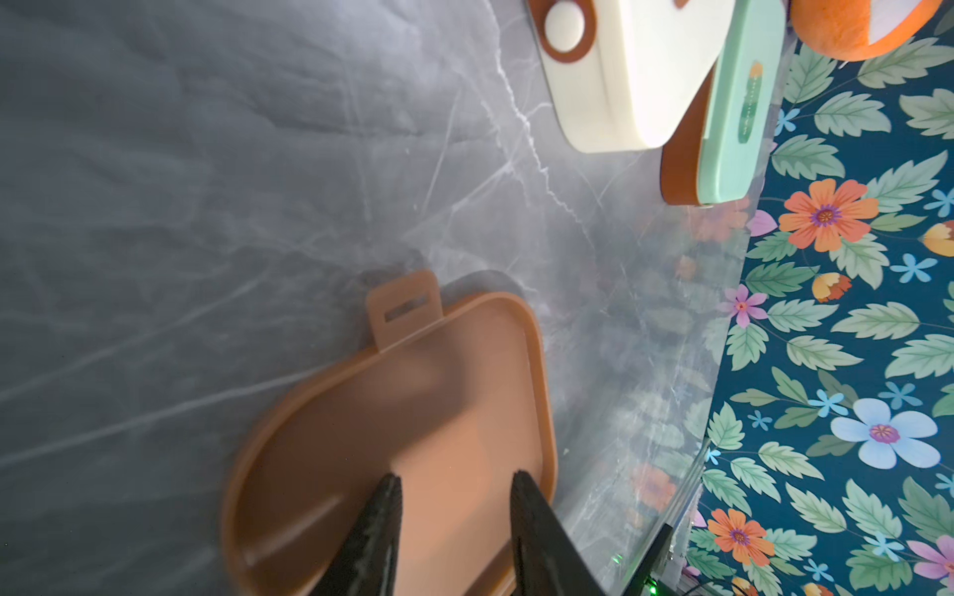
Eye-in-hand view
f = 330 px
Compared with the fingertips, the lid at 432,408 sits off to the side by 9 mm left.
Compared with the fingertips, the mint green case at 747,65 sits off to the side by 148 mm right.
The mint green case lies ahead of the gripper tips, along the gripper axis, by 142 mm.
